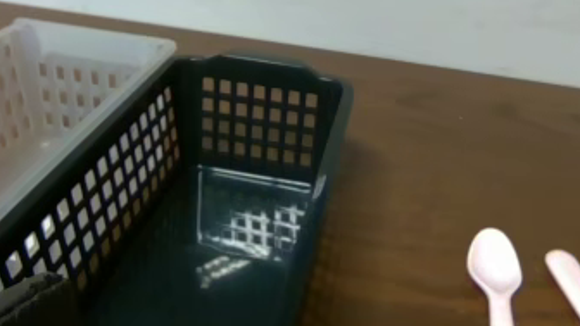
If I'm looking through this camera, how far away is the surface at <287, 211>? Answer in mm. 381 millimeters.
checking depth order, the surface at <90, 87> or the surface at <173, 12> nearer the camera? The surface at <90, 87>.
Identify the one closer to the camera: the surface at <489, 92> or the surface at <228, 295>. The surface at <228, 295>.
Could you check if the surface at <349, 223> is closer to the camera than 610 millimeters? Yes.
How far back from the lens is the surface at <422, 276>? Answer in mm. 340 millimeters.
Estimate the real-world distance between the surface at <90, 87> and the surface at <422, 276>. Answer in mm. 261 millimeters.
